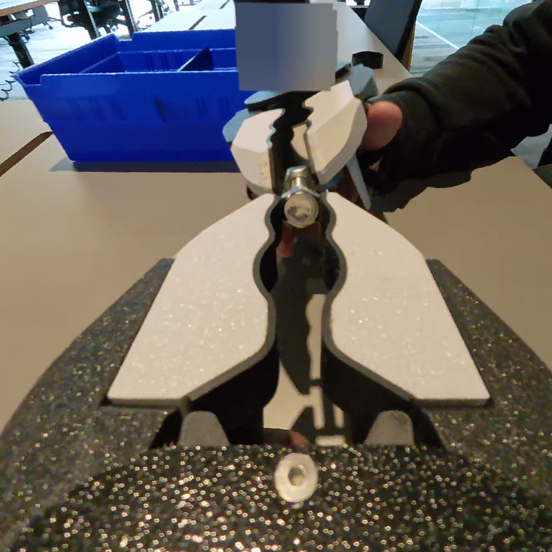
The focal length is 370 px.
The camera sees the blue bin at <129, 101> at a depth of 36.7 centimetres.
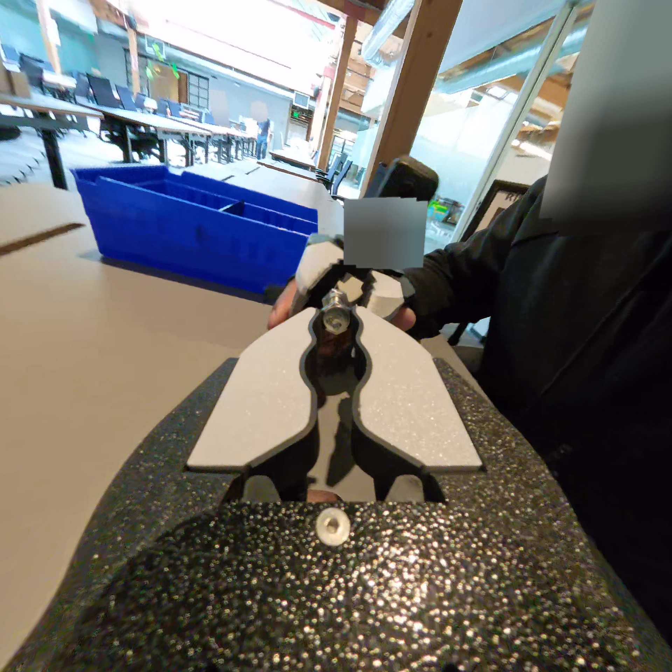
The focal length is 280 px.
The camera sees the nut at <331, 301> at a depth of 13.6 centimetres.
